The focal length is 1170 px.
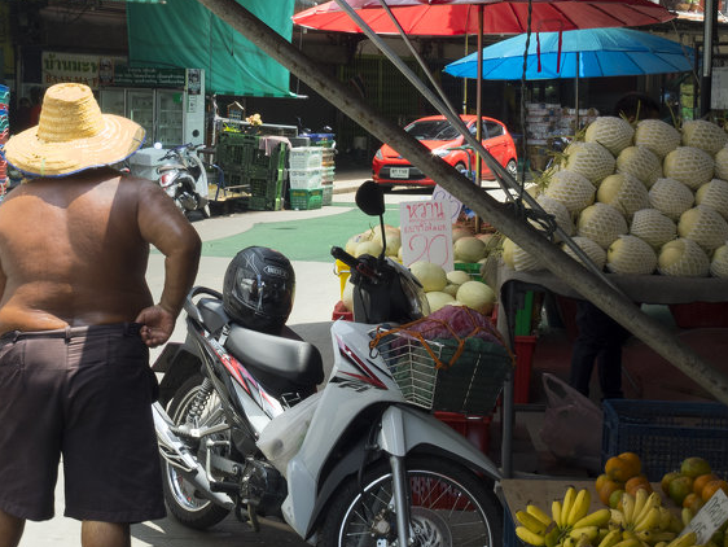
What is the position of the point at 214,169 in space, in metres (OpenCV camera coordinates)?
(-2.37, -1.65, 18.39)

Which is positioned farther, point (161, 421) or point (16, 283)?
point (161, 421)

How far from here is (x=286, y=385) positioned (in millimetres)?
4794

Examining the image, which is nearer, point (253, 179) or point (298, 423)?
point (298, 423)

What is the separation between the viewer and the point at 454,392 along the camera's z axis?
446cm

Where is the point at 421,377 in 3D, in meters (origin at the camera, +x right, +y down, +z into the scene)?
(0.21, 0.39, 4.38)

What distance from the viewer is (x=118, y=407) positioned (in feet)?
13.0

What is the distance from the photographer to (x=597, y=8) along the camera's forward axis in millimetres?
9692

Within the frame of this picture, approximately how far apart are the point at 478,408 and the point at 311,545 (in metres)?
0.83

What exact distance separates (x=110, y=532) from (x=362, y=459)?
933 millimetres

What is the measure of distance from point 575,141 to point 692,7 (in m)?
25.4

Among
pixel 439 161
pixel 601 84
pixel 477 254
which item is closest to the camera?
pixel 439 161

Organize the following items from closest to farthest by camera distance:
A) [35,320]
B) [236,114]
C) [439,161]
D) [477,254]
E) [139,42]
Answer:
[439,161]
[35,320]
[477,254]
[139,42]
[236,114]

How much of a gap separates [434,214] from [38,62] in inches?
538

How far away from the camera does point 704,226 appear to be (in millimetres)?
4681

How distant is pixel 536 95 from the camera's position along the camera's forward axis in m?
29.2

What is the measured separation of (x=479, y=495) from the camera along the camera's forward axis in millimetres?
4240

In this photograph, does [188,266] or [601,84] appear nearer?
[188,266]

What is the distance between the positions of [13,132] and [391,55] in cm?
1679

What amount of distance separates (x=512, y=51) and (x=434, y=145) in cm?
856

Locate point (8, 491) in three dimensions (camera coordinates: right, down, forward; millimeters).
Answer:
(-1241, 762, 4000)

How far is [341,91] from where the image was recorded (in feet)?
7.70

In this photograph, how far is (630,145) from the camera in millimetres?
5103
